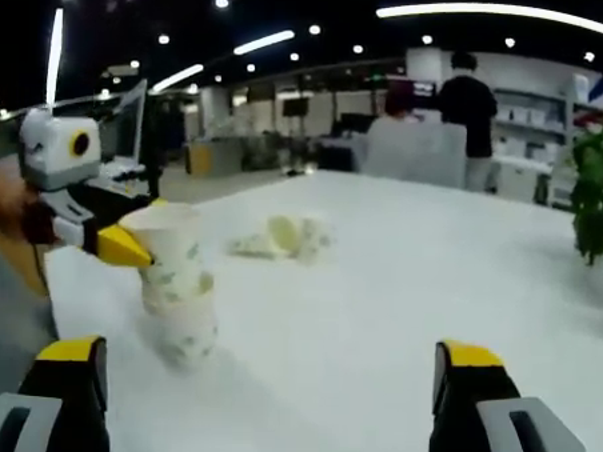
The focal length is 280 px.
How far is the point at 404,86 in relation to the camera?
2.65 meters

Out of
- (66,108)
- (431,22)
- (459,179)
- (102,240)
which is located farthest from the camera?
(66,108)

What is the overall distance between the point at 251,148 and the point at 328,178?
187.83 inches

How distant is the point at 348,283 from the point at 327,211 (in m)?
0.35

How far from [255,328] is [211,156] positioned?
5486 millimetres

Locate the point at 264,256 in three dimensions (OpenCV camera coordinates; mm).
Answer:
(-65, 55, 500)

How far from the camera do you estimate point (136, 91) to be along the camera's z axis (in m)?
0.65

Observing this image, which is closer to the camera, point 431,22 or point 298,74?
point 431,22

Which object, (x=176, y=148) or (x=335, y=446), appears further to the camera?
(x=176, y=148)

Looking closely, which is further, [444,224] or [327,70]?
[327,70]

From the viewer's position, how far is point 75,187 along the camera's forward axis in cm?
21.1

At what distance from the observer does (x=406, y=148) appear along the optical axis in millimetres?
1137

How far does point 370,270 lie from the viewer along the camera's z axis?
1.494ft

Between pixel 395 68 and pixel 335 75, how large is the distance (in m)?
1.23

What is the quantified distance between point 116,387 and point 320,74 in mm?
5851

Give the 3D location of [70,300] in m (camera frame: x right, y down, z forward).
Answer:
(-0.367, 0.126, 0.330)

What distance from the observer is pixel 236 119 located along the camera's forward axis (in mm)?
5361

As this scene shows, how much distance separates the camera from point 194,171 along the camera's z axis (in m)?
5.32

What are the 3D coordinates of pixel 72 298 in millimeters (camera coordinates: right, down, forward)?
(-369, 124, 339)

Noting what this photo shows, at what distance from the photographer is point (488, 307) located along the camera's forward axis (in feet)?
1.08

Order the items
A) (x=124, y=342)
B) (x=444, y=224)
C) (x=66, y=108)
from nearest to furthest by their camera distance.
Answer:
(x=124, y=342), (x=444, y=224), (x=66, y=108)

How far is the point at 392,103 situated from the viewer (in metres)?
2.72

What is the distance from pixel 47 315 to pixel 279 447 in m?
0.40
